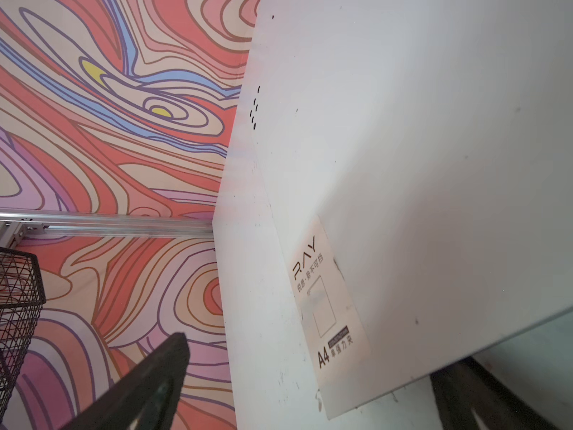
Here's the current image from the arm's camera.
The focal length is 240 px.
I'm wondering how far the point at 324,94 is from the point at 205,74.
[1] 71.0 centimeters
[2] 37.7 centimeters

2

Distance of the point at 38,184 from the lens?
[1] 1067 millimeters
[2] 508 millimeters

2

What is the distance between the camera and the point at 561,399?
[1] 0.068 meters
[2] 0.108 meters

1

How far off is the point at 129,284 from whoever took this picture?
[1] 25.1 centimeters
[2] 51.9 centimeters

2

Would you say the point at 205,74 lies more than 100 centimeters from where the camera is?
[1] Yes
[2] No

2

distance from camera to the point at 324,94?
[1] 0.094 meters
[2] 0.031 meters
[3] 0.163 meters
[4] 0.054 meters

3

